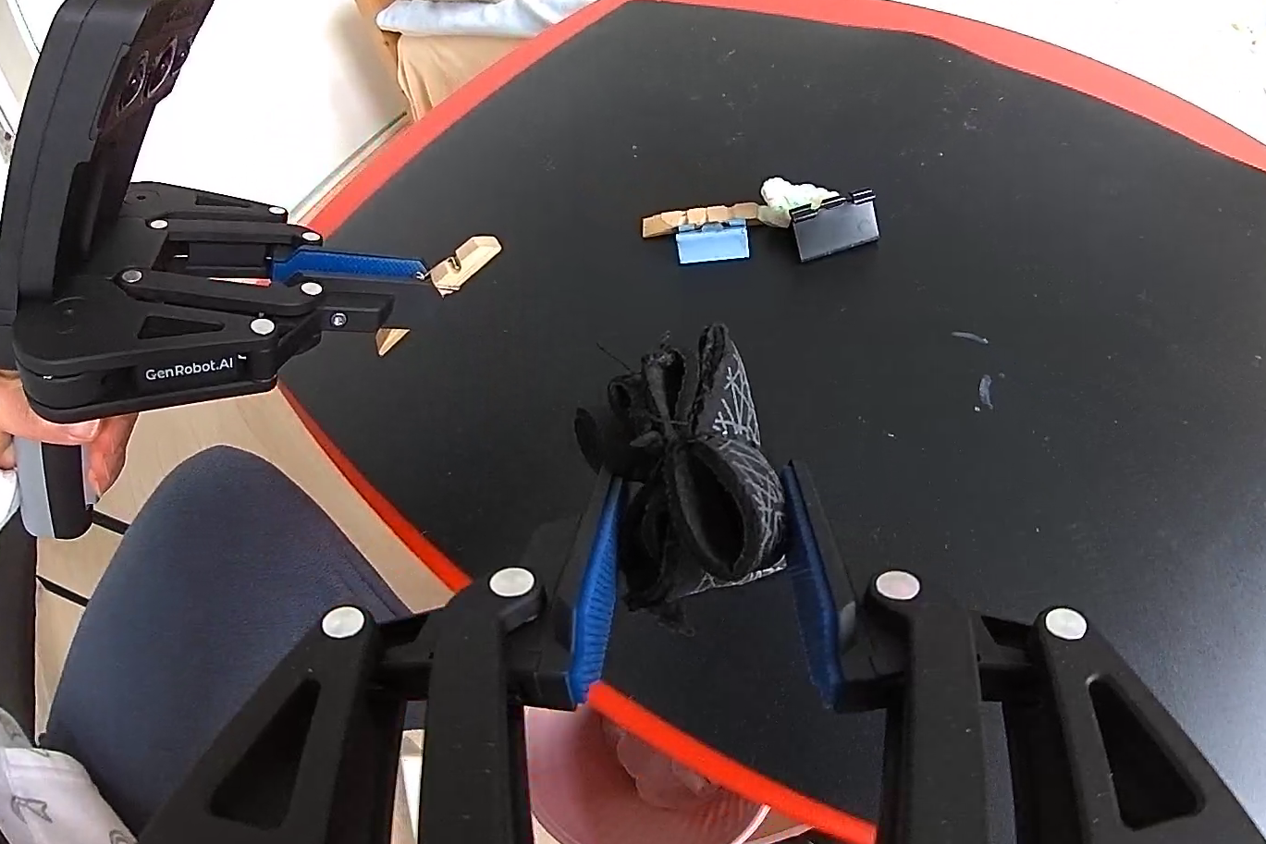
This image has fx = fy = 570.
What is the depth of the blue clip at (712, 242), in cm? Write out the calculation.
Real span ~ 3.2 cm
Opposite edges: (677, 247), (748, 237)
Span in pixels = sqrt((748 - 677)**2 + (247 - 237)**2) = 72 px
Depth = focal length * real span / span in pixels = 570 * 3.2 / 72 = 25.3 cm
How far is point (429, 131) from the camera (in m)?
0.38
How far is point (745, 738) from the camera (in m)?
0.14
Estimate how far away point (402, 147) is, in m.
0.38
